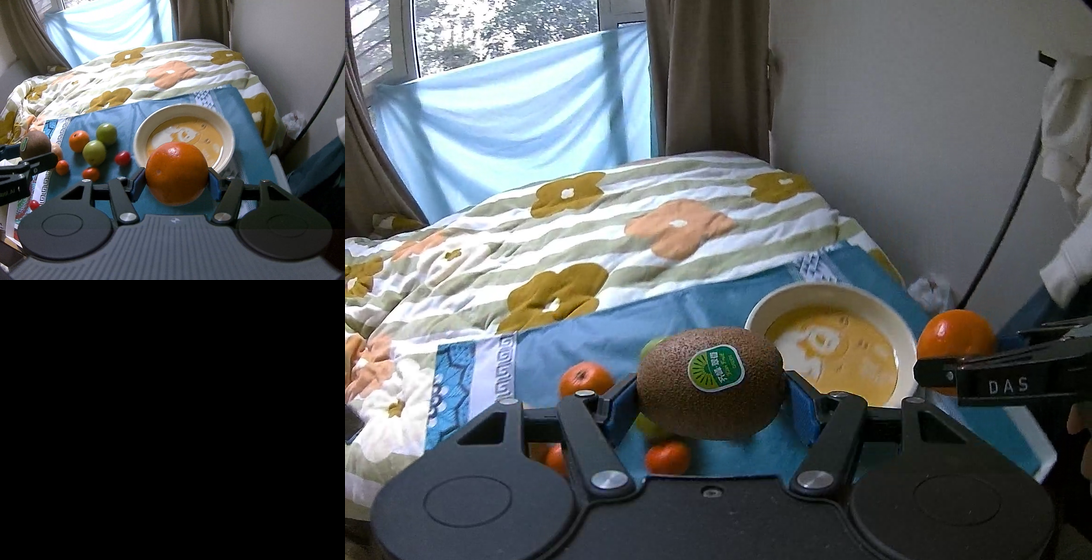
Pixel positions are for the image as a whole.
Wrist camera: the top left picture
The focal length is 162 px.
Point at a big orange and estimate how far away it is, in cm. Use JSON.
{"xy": [177, 173], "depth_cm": 11.2}
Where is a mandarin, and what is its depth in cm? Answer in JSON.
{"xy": [78, 141], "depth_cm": 33.7}
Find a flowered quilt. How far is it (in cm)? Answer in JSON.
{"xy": [151, 71], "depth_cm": 91.4}
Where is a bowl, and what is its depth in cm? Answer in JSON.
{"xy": [224, 129], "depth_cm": 32.7}
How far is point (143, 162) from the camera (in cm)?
29.7
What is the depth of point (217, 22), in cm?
117.4
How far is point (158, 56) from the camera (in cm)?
102.4
